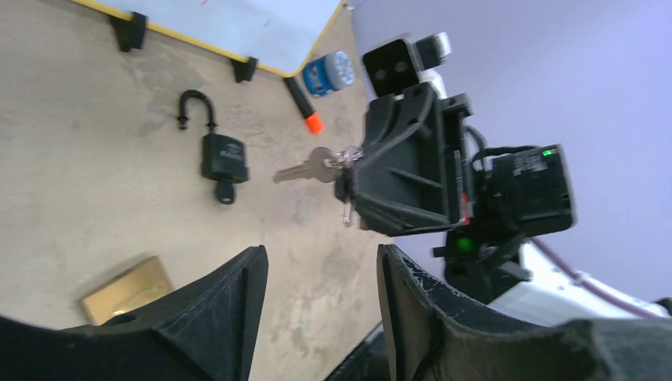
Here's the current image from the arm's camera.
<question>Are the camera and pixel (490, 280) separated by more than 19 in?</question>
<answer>no</answer>
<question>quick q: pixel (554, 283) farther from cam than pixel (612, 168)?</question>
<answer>no</answer>
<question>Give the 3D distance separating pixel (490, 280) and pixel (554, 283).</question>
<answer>2.5 in</answer>
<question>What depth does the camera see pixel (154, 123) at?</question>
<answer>13.5 in</answer>
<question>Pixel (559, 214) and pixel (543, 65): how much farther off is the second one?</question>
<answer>16.0 in</answer>
